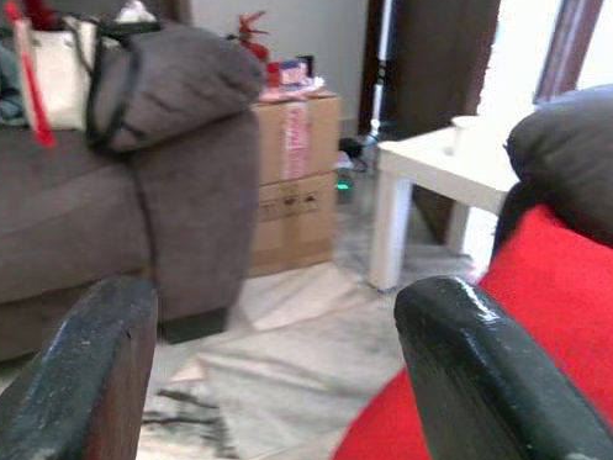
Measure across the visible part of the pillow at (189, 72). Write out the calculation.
True span ≈ 26.3 cm
Edge pixels: (90, 109), (246, 52)
Span in the image = √((246 - 90)² + (109 - 52)²) = 166 px
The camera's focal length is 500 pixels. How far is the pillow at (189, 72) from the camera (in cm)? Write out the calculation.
Distance from the camera = focal length · true span / span in the image = 500 · 26.3 / 166 = 79.2 cm
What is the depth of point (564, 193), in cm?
45.3
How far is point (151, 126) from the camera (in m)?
0.742
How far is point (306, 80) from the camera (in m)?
1.052
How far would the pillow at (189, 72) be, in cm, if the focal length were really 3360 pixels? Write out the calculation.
Distance from the camera = focal length · true span / span in the image = 3360 · 26.3 / 166 = 532.3 cm
